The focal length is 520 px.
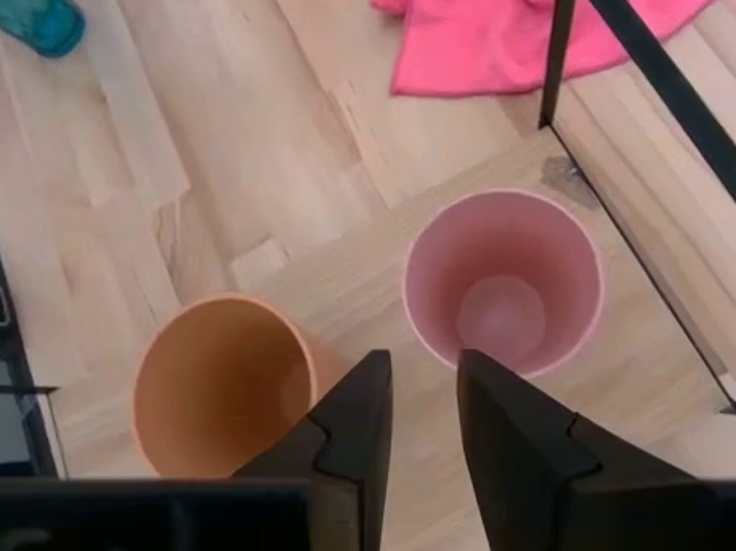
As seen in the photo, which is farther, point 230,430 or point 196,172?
point 196,172

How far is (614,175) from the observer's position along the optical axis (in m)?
0.360

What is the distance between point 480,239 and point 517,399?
0.190 metres

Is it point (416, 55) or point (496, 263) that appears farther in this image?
point (416, 55)

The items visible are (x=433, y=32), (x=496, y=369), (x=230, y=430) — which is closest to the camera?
(x=496, y=369)

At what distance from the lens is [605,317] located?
299mm

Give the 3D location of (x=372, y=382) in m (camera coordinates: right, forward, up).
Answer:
(0.001, 0.086, -0.018)

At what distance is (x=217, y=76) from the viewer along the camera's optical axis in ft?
1.544

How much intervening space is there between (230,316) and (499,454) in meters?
0.180

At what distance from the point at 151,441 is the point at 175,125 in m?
0.329

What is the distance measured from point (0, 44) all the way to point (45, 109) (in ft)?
0.369

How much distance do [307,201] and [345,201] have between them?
0.106ft

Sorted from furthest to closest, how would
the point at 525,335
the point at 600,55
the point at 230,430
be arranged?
the point at 600,55 → the point at 525,335 → the point at 230,430

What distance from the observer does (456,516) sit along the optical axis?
0.961ft

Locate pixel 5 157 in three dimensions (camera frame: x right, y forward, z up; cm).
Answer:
(-35.1, 51.3, 11.4)

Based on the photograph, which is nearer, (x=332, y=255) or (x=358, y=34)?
(x=332, y=255)

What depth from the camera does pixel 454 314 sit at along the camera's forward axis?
31.3 centimetres

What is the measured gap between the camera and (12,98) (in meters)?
0.531

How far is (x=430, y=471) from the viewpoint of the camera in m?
0.303

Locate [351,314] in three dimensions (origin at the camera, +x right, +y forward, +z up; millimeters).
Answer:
(-10, 340, -26)

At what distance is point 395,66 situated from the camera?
0.425 meters

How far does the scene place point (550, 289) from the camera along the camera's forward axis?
11.01 inches

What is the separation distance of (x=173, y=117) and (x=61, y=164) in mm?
120
